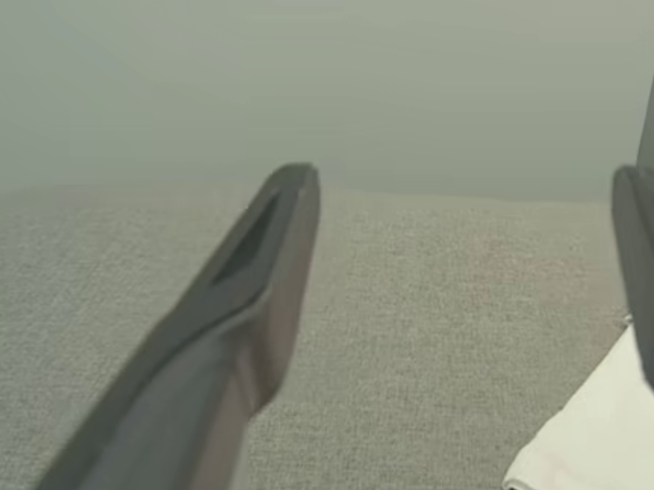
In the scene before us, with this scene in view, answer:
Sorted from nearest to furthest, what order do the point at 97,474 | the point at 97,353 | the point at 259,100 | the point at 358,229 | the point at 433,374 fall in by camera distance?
the point at 97,474, the point at 433,374, the point at 97,353, the point at 358,229, the point at 259,100

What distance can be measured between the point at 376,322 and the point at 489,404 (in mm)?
73

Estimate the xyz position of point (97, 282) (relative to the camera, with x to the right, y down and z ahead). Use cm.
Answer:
(-11.7, 1.8, 41.2)

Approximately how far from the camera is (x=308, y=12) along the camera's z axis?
0.719 meters

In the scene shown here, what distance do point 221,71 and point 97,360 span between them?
0.463 metres

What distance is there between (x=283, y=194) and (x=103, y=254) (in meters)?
0.356

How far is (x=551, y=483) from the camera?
0.282 meters

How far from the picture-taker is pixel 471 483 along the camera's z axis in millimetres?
289

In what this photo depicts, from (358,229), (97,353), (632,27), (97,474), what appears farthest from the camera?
(632,27)

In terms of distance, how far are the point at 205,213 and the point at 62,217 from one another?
0.283ft

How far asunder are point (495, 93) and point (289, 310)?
0.690 meters

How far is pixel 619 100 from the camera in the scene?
72.7 cm

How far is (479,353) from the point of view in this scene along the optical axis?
13.66 inches

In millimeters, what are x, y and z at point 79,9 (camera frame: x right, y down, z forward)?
(-241, -232, 745)

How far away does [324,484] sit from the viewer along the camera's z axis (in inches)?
11.56

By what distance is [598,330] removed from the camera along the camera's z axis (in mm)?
357

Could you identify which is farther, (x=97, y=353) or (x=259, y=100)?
(x=259, y=100)

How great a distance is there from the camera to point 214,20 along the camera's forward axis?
2.411 feet

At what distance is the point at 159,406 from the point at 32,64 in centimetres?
79.0

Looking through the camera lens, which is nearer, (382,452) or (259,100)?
(382,452)

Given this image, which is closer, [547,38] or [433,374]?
[433,374]

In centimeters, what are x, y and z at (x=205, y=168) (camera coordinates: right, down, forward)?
(-12.8, -8.4, 82.3)

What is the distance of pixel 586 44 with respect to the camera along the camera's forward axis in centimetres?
69.9
